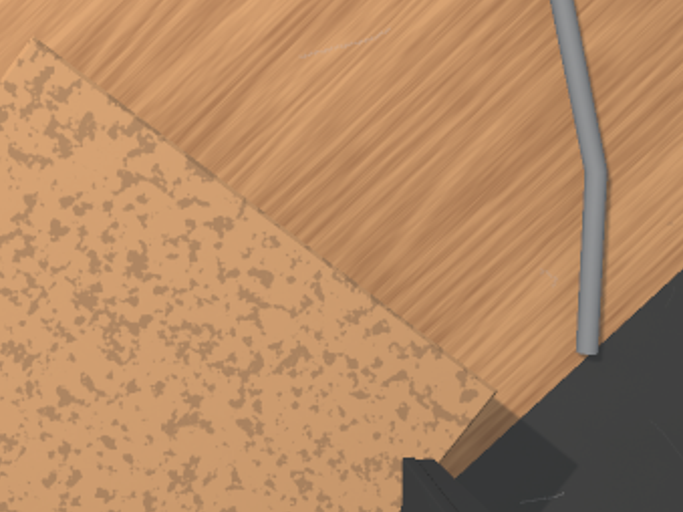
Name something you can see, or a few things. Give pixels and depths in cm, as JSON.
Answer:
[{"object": "box", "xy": [93, 416], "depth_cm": 17.6}]

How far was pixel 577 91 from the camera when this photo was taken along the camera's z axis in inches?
9.65

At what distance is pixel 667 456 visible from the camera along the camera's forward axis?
0.27 metres

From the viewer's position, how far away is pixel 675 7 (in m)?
0.25

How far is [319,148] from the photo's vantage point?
9.34 inches

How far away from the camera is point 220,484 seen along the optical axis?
184mm

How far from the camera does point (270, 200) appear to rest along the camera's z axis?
236 mm

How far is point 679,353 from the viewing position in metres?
0.27
